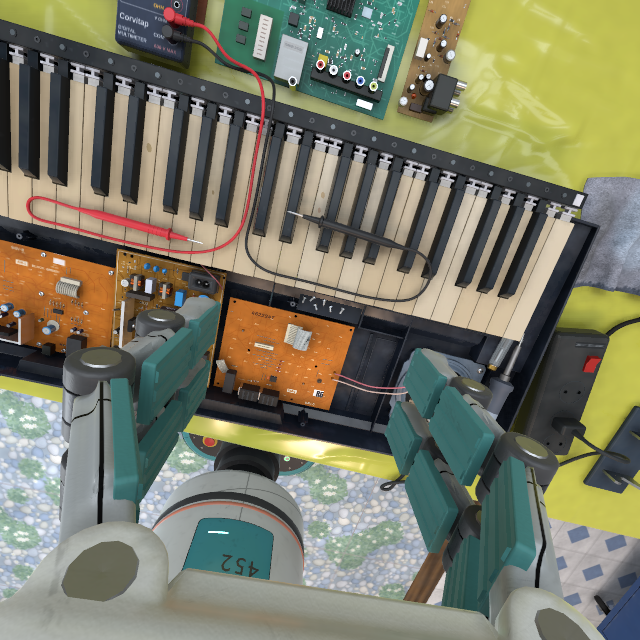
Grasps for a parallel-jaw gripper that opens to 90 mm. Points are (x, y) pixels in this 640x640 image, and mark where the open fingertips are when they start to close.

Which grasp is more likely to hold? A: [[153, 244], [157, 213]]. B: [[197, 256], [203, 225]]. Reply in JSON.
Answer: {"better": "A", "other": "off_balance"}

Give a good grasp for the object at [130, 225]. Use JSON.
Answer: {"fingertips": [[117, 234], [119, 203]]}

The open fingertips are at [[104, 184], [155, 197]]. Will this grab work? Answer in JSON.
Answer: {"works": false, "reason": "blocked"}

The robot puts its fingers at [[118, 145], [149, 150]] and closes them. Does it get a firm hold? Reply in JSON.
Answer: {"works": true}

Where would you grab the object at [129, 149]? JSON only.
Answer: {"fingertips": [[116, 146], [151, 156]]}

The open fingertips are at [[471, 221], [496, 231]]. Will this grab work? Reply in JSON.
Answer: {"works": true}

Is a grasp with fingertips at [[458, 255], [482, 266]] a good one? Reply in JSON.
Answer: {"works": true}

